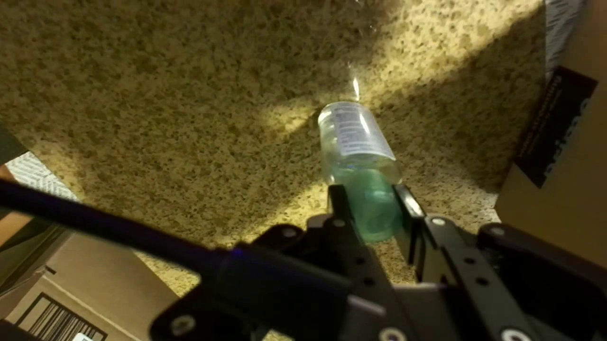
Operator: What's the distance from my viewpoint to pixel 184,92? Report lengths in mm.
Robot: Roughly 238 millimeters from the viewpoint.
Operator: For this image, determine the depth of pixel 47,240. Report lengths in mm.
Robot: About 456 millimeters.
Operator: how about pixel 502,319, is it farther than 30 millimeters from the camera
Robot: Yes.
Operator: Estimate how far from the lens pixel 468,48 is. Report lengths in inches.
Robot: Pixel 468,48 sits about 9 inches away.
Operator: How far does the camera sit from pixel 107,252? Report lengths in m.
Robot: Its depth is about 0.39 meters.
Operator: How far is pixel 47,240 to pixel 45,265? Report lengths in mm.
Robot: About 152 millimeters, straight-line.
